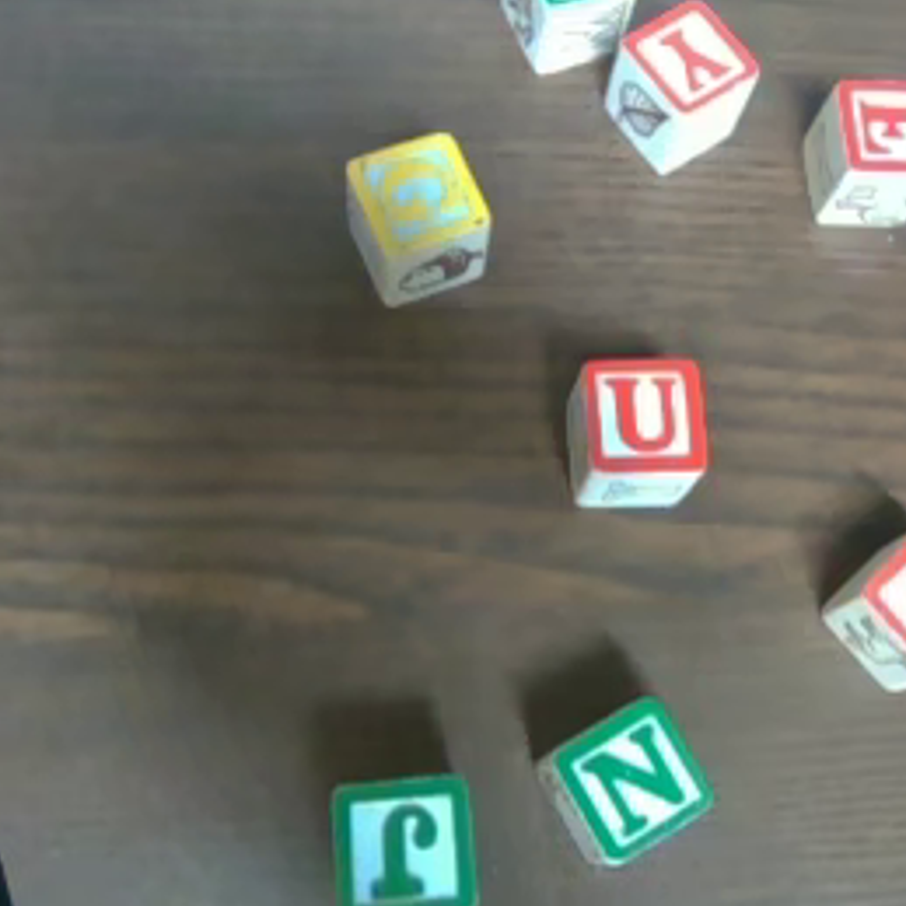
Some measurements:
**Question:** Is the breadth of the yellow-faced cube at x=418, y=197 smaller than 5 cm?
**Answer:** Yep

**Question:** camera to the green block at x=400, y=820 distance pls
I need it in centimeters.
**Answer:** Close to 25.3 cm.

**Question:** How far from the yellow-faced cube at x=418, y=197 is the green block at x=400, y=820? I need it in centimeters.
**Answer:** Close to 15.7 cm.

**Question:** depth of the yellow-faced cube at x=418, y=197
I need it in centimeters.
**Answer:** Looks like 29.6 cm.

